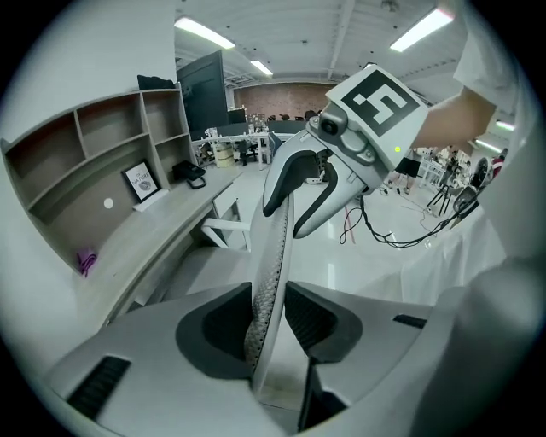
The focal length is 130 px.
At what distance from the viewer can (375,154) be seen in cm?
9.6

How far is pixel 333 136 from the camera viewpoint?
4.28 inches

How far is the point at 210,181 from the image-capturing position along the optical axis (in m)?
0.68

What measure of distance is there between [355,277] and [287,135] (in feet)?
7.57

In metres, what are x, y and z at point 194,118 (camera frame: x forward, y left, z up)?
(0.946, 0.739, 0.970)

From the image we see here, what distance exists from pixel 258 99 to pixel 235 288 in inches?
232.87

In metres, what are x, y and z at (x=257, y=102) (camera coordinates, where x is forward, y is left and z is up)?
(3.931, 0.513, 4.428)

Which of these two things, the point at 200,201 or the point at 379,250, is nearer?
the point at 200,201

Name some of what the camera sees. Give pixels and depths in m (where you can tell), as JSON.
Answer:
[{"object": "black bag", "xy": [189, 173], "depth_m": 0.691}, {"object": "purple scrap", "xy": [86, 261]}]

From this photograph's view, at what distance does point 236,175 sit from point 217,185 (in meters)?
0.15

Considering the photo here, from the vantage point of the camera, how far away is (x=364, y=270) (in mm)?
918

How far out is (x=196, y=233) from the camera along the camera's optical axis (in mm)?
837

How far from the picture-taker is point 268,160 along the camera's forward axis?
2974mm

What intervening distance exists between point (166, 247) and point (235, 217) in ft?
1.83

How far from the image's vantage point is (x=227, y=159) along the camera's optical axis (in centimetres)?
297.1

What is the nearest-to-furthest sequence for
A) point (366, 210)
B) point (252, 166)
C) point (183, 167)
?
point (183, 167)
point (366, 210)
point (252, 166)

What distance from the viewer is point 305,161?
0.482 ft

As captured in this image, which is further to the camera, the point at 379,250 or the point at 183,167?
the point at 379,250
